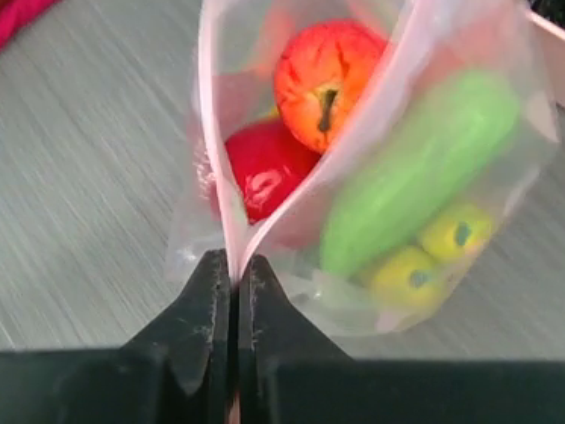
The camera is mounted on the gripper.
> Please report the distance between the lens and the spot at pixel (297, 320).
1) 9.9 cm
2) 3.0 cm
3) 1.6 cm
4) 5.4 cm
1) 9.9 cm
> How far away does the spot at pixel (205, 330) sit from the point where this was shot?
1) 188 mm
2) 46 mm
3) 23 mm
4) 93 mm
4) 93 mm
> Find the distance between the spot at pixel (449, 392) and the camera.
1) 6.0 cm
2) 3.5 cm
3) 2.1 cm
2) 3.5 cm
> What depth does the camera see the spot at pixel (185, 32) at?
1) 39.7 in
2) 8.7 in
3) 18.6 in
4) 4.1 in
3) 18.6 in
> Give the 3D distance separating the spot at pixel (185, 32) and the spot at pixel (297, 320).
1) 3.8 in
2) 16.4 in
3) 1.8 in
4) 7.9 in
2) 16.4 in
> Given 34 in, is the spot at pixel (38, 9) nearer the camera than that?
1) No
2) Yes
2) Yes
